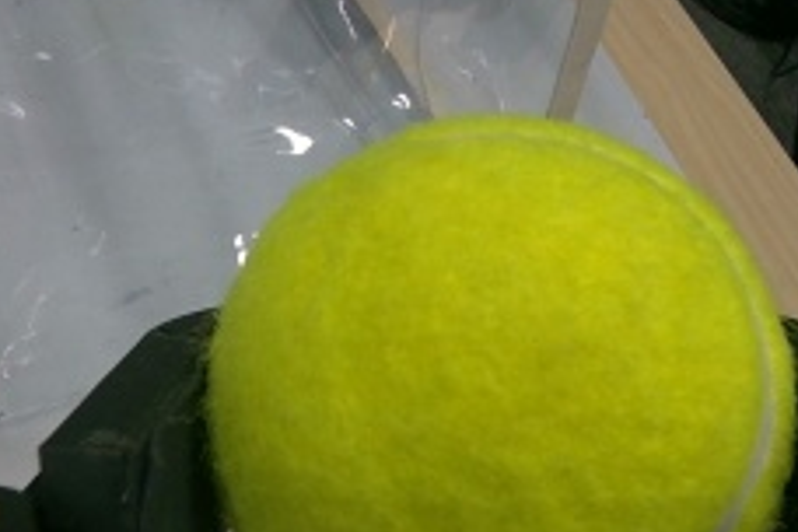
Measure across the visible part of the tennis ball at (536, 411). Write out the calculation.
Physical size ≈ 6.0 cm
Opposite edges: (208, 411), (792, 411)
Apparent size = 792 - 208 = 584 px
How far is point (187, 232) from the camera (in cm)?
31.0
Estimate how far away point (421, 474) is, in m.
0.069
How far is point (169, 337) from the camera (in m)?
0.090
